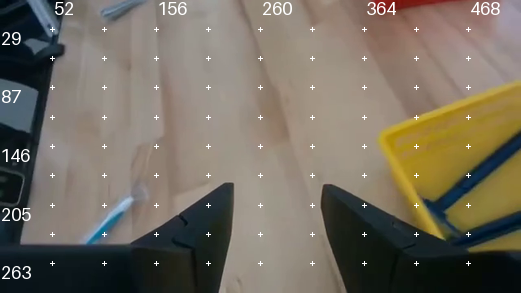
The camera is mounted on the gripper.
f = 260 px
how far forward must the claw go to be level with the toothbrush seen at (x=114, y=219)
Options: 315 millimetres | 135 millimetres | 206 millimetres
135 millimetres
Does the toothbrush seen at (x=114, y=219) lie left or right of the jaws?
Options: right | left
left
